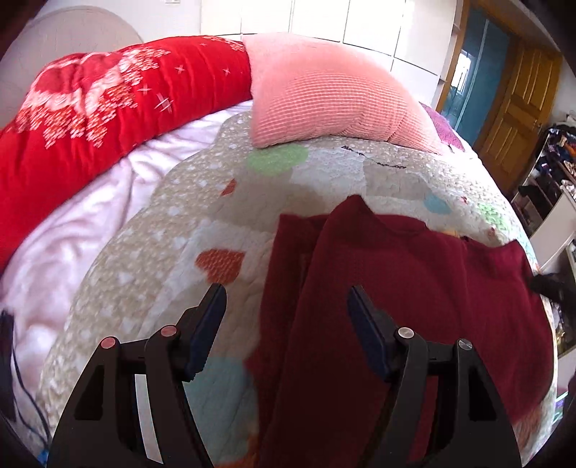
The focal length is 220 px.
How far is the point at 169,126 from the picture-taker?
334 mm

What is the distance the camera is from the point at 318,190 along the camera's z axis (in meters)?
0.270

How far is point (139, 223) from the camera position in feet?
0.683

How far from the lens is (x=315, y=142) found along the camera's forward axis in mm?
334

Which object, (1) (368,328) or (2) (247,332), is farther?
(2) (247,332)

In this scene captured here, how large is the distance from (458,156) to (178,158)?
67.0cm

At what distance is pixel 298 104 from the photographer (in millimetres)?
282

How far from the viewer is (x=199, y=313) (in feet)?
0.287

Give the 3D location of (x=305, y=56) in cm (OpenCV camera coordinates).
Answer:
(3.5, -31.0, 29.0)

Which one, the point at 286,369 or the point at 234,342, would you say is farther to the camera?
the point at 234,342

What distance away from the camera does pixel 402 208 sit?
264mm

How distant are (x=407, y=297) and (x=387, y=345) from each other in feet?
0.359

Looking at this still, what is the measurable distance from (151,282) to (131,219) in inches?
3.52

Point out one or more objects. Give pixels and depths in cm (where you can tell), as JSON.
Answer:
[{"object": "dark red knit garment", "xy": [414, 288], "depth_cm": 16.2}, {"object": "pink pillow", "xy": [324, 97], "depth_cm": 28.3}, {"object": "wooden door", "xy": [518, 104]}, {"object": "heart-patterned quilt", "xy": [173, 223], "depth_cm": 21.7}, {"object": "cluttered shelf", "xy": [551, 162]}, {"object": "red patterned duvet", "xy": [97, 97]}]

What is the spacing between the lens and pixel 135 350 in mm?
64

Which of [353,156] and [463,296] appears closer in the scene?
[463,296]

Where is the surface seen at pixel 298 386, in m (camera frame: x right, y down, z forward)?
(0.009, 0.095, 0.118)

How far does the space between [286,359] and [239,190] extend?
0.196m
